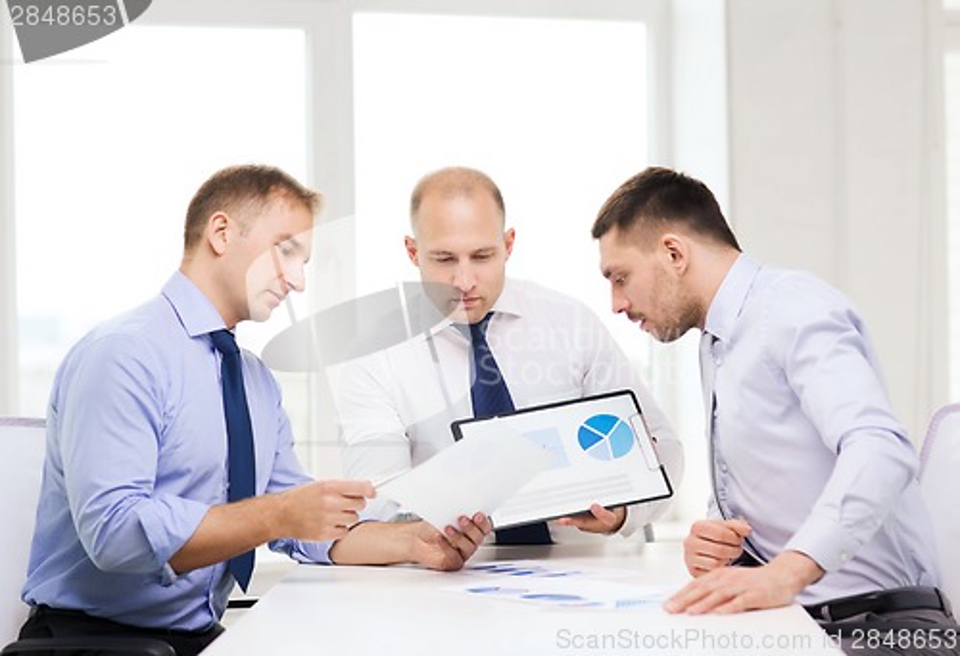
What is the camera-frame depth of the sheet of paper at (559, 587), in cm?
196.5
